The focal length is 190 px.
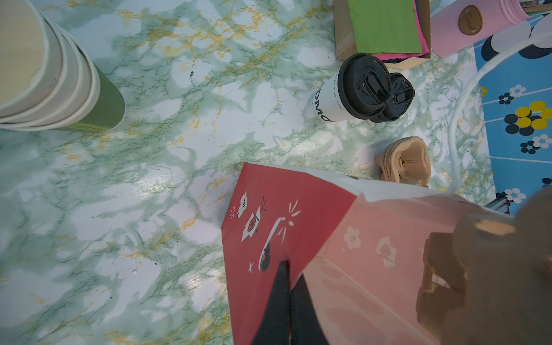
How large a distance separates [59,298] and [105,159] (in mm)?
167

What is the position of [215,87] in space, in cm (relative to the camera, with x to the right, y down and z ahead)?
(-11.5, -10.8, 31.0)

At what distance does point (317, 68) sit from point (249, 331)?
38.2cm

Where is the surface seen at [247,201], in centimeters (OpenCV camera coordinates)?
(-4.3, 4.1, 20.8)

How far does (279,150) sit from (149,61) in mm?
229

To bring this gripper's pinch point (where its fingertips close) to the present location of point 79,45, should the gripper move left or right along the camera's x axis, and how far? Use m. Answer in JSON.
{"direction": "left", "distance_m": 0.175}

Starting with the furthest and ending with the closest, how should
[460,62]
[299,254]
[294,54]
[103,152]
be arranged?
[460,62], [294,54], [103,152], [299,254]

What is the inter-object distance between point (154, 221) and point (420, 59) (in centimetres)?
56.5

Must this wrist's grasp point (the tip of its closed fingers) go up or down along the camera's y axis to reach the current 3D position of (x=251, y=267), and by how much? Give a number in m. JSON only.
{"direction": "down", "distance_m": 0.018}

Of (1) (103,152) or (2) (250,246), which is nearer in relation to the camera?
(2) (250,246)

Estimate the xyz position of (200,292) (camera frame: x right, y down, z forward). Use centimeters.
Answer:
(-13.5, 19.2, 29.9)

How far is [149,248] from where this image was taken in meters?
0.275

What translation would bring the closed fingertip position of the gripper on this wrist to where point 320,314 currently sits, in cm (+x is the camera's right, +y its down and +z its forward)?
(2.5, 5.6, 4.9)

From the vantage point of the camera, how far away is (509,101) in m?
0.576

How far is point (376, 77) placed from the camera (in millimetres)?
275

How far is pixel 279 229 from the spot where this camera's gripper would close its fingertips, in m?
0.026

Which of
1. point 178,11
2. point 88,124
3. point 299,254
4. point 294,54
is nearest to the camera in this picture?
point 299,254

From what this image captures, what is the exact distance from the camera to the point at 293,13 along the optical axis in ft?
1.184

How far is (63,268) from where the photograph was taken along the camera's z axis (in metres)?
0.243

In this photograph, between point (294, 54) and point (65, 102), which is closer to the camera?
point (65, 102)

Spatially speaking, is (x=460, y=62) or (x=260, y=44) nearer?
(x=260, y=44)

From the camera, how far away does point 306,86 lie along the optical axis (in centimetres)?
36.9

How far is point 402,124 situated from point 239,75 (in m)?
0.384

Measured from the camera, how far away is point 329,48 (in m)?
0.389

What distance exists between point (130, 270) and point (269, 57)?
37.2cm

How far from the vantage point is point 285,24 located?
354mm

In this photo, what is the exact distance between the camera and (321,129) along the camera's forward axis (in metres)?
0.381
